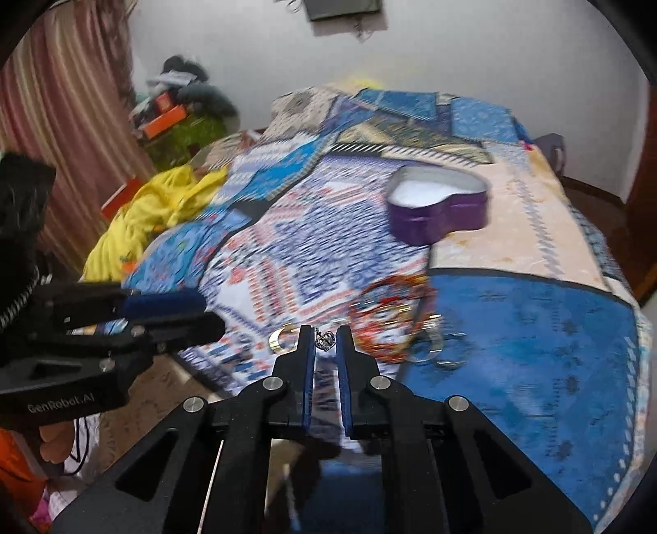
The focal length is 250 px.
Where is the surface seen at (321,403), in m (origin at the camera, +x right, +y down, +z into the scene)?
(0.001, 0.068, 0.120)

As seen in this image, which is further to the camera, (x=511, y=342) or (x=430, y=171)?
(x=430, y=171)

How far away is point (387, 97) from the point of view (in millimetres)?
653

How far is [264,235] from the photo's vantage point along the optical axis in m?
0.224

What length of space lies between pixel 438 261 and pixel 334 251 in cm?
8.5

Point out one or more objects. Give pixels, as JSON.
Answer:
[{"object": "gold ring", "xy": [281, 339]}, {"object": "small silver crown ring", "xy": [325, 340]}]

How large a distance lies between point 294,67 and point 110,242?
4.472 feet

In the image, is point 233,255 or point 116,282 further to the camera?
point 233,255

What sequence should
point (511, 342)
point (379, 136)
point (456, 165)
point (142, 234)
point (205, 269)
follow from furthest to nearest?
point (142, 234), point (379, 136), point (456, 165), point (205, 269), point (511, 342)

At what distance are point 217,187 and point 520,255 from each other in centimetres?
60.5

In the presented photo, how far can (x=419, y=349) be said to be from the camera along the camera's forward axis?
132 millimetres

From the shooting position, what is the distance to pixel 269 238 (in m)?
0.222

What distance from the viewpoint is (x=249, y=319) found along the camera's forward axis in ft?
0.530

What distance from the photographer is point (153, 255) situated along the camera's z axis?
0.264 metres

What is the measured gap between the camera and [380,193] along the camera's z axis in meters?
0.270

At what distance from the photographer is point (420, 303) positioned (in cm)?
15.5

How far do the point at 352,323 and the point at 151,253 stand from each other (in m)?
0.263

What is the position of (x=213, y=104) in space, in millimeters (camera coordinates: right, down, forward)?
(-702, -1105, 1309)
